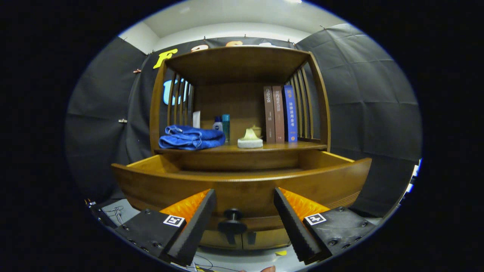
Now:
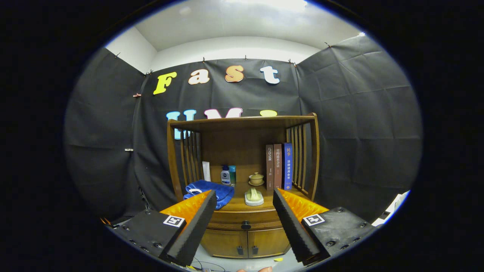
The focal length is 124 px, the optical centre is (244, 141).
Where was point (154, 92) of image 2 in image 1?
[154, 66]
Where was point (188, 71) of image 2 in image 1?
[188, 47]
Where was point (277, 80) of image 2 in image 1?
hidden
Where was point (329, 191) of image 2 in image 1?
hidden
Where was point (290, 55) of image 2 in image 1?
[289, 36]
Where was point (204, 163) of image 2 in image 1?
[194, 114]
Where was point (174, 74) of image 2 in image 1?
[175, 50]
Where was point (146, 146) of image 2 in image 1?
[140, 116]
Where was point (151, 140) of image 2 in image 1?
[145, 110]
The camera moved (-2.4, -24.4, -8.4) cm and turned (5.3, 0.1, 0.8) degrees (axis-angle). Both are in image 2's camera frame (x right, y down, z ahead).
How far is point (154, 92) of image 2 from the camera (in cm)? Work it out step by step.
In image 1: (154, 66)
Lens distortion: too large to triangulate
Estimated depth ≈ 106.3 cm
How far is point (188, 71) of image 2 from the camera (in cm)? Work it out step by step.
In image 1: (188, 47)
Lens distortion: too large to triangulate
Estimated depth ≈ 113.9 cm
